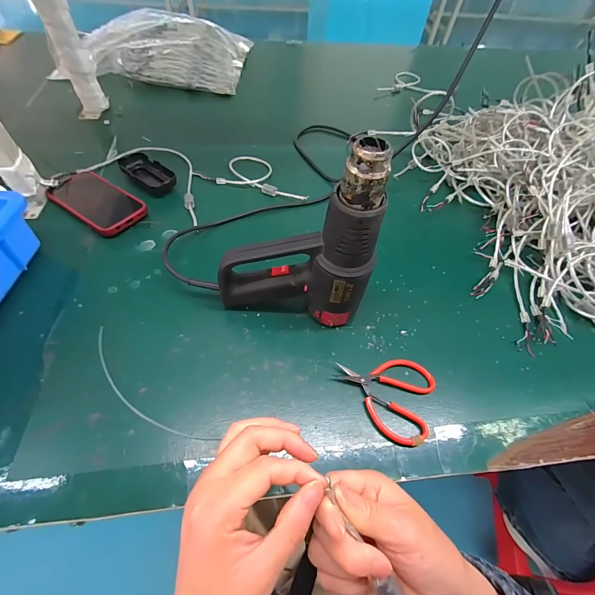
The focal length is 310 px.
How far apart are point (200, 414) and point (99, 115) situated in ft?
2.290

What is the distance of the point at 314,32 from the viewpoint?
1751 mm

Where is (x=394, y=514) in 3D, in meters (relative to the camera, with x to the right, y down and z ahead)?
(0.062, 0.139, 0.199)

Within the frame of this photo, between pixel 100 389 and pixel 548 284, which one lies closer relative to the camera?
pixel 100 389

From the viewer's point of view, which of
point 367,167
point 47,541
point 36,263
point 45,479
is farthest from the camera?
point 47,541

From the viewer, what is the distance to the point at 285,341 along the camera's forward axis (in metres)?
0.399

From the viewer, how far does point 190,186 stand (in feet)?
1.825

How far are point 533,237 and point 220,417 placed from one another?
551mm

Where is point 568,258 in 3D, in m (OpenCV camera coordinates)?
(0.380, -0.055, 0.438)

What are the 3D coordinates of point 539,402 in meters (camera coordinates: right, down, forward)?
(0.292, 0.127, 0.377)

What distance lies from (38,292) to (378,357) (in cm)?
45.2

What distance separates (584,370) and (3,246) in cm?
73.5

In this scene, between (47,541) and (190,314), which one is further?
(47,541)

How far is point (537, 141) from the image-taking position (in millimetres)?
580

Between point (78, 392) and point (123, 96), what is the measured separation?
75.3 cm

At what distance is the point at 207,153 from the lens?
0.623m

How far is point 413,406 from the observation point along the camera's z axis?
36.1 centimetres

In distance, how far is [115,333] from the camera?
1.263ft

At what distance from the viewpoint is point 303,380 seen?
0.372 metres

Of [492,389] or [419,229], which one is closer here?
[492,389]

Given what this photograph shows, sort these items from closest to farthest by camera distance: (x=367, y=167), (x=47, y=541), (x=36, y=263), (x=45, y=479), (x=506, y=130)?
(x=367, y=167), (x=45, y=479), (x=36, y=263), (x=506, y=130), (x=47, y=541)

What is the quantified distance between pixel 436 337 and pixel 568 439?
172 millimetres

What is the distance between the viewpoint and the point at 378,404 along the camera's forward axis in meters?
0.358
